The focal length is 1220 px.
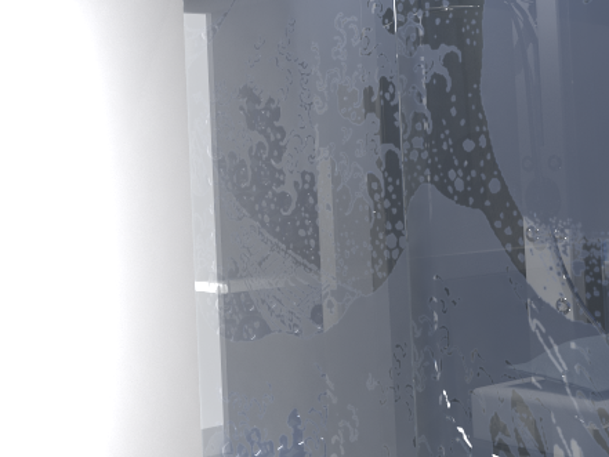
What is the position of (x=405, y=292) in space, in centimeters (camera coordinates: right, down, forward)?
(27, 17, 345)

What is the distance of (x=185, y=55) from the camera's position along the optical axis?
415 centimetres

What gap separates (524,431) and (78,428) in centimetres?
228

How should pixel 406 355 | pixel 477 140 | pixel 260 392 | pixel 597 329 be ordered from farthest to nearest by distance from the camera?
pixel 260 392
pixel 406 355
pixel 477 140
pixel 597 329

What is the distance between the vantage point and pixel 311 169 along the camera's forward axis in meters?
3.71

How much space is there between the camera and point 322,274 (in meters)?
3.70

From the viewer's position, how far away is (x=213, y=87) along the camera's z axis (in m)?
4.05

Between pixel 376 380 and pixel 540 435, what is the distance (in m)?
0.59

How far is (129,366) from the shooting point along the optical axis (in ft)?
15.0

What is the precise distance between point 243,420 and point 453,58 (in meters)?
1.47

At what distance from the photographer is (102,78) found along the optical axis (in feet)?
15.1

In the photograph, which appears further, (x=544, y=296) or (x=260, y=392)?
(x=260, y=392)

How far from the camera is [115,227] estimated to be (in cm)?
460

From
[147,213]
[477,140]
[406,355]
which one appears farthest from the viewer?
[147,213]

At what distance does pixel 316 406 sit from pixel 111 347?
3.90ft

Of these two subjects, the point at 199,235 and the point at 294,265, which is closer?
the point at 294,265

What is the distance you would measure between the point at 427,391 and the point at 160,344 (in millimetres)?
1329

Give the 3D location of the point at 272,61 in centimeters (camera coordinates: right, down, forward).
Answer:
(-10, -52, 381)

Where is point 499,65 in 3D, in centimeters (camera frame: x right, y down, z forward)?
(49, -41, 311)

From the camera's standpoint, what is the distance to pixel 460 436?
10.9 ft

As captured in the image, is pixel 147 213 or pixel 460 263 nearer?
pixel 460 263

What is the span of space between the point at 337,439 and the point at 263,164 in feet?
2.84

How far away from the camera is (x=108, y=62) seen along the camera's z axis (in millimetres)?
4570
